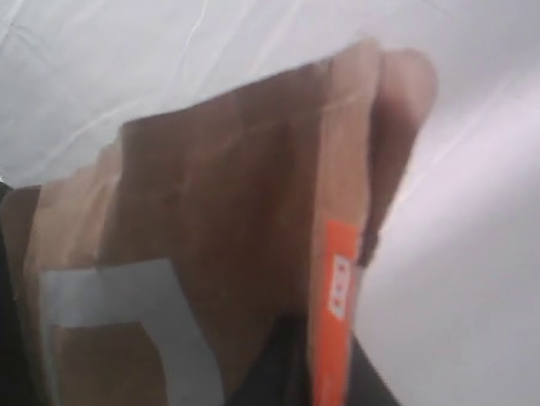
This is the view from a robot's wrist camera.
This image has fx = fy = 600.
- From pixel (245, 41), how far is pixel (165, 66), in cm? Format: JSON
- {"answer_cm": 10.5}
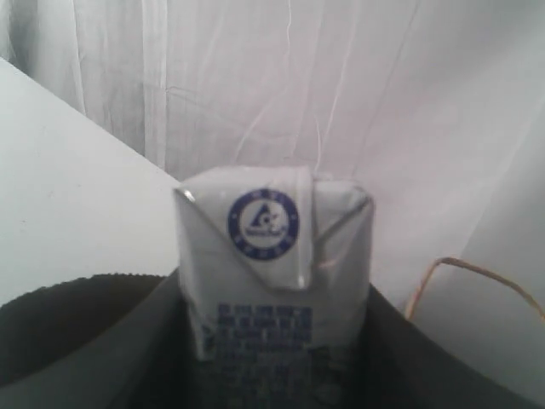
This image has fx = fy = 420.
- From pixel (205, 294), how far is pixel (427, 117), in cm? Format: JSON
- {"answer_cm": 44.4}
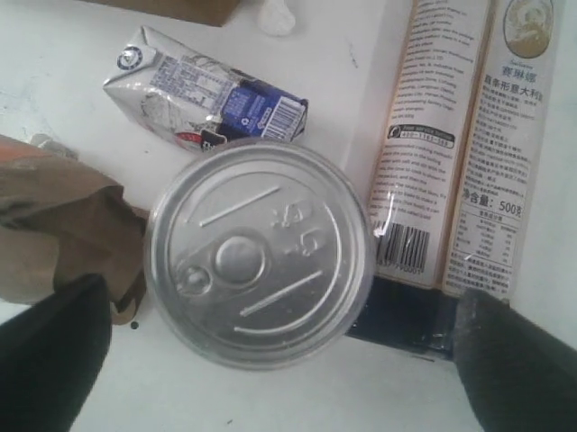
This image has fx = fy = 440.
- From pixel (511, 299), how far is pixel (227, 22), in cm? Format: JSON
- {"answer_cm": 24.8}
